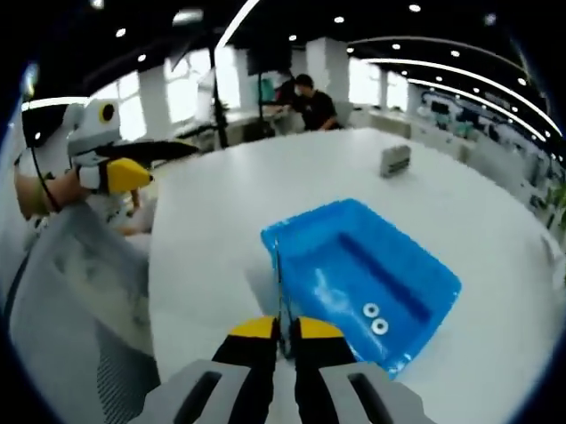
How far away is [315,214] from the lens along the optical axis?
20.3cm

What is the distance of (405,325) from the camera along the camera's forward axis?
126 millimetres

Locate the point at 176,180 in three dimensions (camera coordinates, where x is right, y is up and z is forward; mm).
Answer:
(-314, 100, 490)

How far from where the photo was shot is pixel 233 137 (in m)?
2.47

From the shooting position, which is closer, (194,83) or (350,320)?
(350,320)

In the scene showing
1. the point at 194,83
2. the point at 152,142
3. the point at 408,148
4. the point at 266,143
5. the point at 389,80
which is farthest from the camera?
the point at 389,80

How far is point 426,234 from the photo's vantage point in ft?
0.75

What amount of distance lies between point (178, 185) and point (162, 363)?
44.1cm

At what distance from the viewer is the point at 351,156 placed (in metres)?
0.53

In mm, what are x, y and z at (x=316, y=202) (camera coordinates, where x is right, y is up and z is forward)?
(58, 17, 322)

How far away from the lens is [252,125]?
7.859ft

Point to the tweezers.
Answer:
[279,282]

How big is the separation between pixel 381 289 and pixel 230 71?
4435 mm

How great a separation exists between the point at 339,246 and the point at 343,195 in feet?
0.46

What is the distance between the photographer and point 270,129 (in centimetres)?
217.8

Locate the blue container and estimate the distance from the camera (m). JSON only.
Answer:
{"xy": [331, 265], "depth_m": 0.203}

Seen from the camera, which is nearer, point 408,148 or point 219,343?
point 219,343

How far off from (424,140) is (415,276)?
2.60 m

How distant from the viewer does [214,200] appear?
359mm
